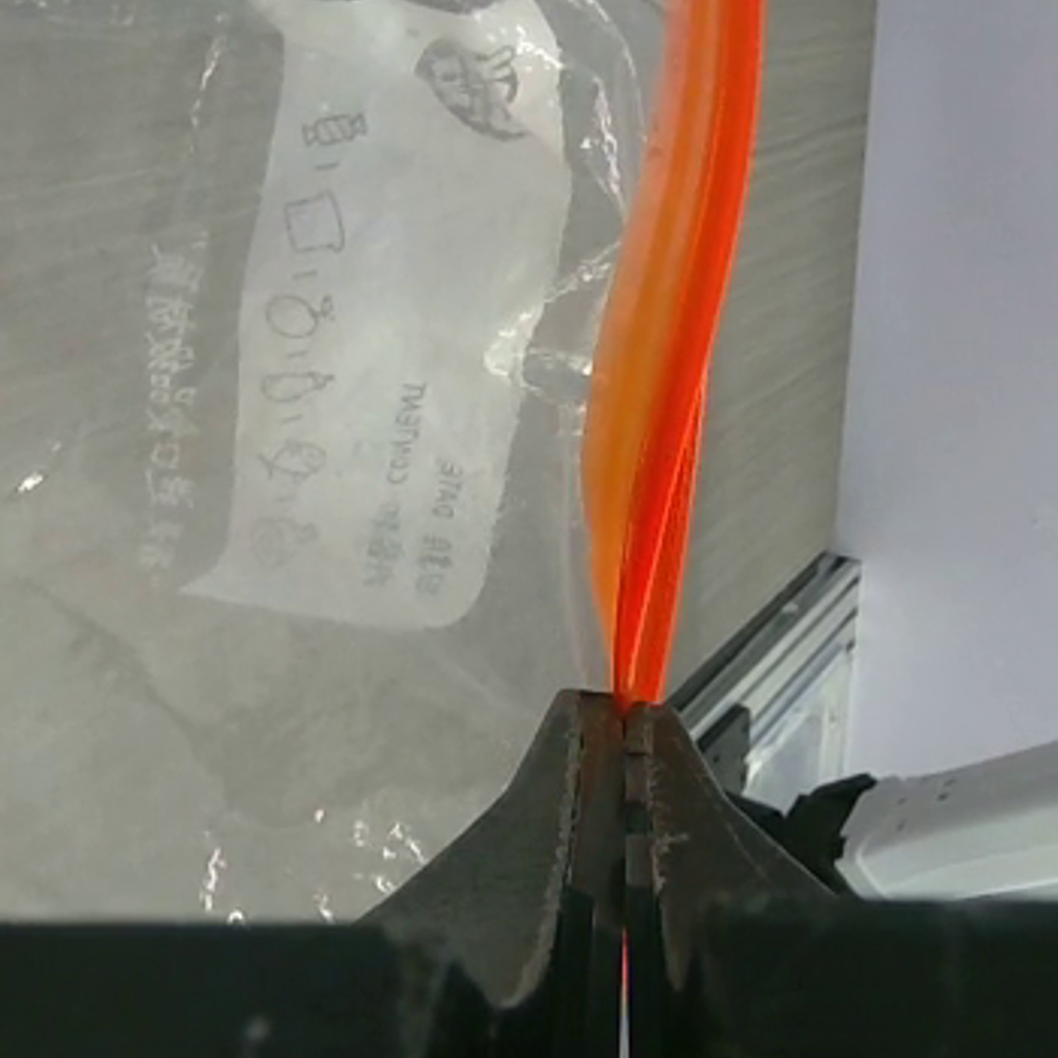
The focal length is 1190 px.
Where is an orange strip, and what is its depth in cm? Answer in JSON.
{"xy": [687, 285], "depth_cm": 14.8}
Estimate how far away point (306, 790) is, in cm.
43.7
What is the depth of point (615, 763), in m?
0.115
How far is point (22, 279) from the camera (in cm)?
29.8
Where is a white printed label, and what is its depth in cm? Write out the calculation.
Position in the image: (385, 315)
Edges: (354, 623), (421, 7)
Apparent span = sqrt((421 - 354)^2 + (623 - 7)^2) = 620 px
Actual span ≈ 21.5 cm
Depth = focal length * actual span / apparent span = 1190 * 21.5 / 620 = 41.3 cm
